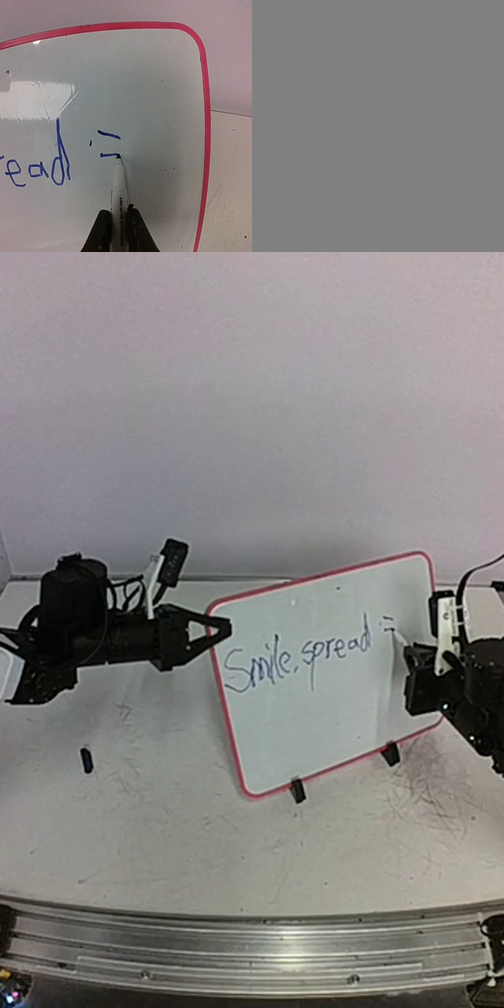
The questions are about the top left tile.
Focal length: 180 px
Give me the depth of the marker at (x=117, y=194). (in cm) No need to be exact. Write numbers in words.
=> Ten centimetres
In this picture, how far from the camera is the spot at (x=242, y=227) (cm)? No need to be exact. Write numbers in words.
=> Twenty-three centimetres
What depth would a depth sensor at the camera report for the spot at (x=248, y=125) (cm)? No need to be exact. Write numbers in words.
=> Forty-four centimetres
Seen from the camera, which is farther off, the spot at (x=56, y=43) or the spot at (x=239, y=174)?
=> The spot at (x=239, y=174)
